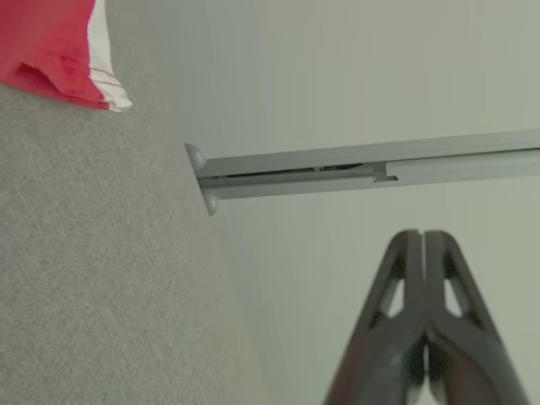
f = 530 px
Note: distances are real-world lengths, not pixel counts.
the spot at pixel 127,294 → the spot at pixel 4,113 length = 11.1 cm
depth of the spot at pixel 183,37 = 71.6 cm
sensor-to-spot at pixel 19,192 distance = 24.5 cm
